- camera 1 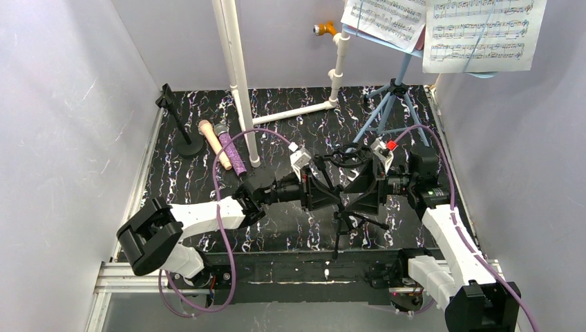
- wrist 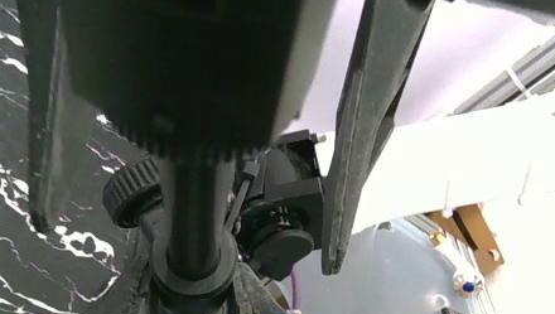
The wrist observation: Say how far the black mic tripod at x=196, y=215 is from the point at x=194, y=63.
40 millimetres
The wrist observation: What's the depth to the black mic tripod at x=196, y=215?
103 millimetres
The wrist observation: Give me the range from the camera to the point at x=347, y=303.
601 millimetres
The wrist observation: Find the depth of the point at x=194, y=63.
71 millimetres
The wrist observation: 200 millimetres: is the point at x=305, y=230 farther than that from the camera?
Yep
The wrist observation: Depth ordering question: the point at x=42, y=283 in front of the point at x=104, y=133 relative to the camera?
Yep
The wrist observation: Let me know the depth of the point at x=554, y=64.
662 millimetres
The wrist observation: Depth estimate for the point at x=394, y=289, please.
695 millimetres
